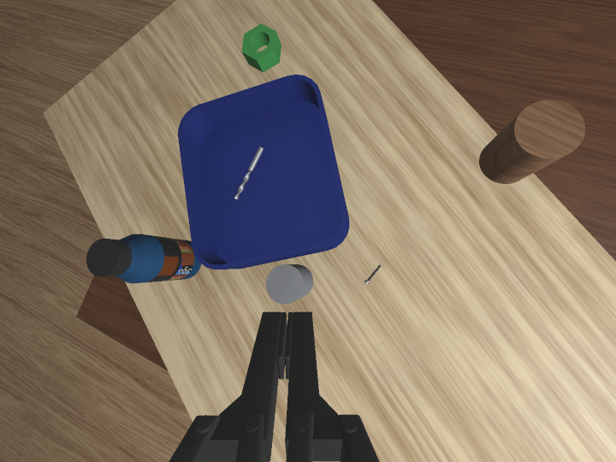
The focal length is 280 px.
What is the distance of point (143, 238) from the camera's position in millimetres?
245

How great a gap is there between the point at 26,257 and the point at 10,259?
10.6cm

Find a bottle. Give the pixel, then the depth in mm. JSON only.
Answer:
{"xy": [143, 258], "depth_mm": 236}

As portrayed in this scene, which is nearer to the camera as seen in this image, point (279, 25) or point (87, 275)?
point (279, 25)

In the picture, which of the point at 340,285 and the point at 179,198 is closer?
the point at 340,285

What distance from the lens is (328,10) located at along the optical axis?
1.050ft

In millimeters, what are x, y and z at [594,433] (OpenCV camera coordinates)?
(234, 166, 227)

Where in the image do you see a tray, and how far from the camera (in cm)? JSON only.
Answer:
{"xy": [276, 184], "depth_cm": 30.4}

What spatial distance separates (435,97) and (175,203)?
30.9cm

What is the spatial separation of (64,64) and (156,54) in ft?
6.23

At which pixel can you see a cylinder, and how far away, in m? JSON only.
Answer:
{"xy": [288, 283], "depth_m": 0.243}

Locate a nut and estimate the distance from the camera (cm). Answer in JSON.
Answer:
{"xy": [259, 41], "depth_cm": 32.4}

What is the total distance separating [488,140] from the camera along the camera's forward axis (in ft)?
0.88

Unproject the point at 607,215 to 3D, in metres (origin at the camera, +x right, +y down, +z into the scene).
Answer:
(0.263, -0.014, 0.244)

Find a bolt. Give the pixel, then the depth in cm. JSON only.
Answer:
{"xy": [372, 275], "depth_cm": 27.2}

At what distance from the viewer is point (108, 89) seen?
1.214 feet

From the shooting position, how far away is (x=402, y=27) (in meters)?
0.30

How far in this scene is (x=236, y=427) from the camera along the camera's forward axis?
0.288ft

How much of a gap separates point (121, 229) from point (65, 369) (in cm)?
157.3

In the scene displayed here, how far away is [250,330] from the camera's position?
0.29 meters

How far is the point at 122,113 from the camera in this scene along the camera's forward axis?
1.183 ft

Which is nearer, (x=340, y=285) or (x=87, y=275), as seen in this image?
(x=340, y=285)
